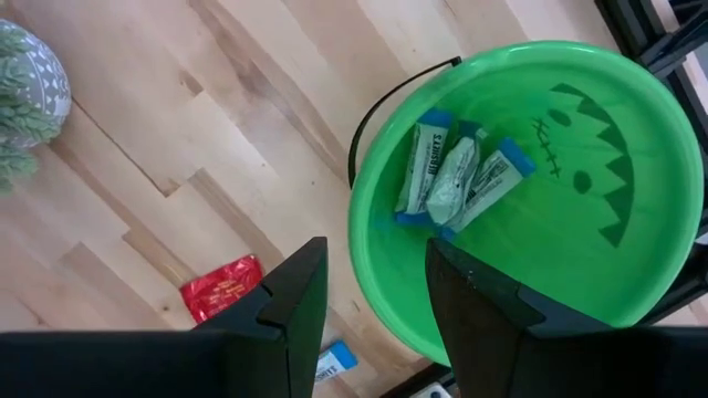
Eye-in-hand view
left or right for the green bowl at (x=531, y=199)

Right!

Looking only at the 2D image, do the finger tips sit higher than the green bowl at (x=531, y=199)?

No.

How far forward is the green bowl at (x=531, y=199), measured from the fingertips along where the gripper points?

0.159 metres from the fingertips.

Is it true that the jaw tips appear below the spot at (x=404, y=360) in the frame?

No.

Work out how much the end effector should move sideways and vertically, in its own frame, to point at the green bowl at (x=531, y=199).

You'd move 0.125 metres to the right and 0.042 metres down.

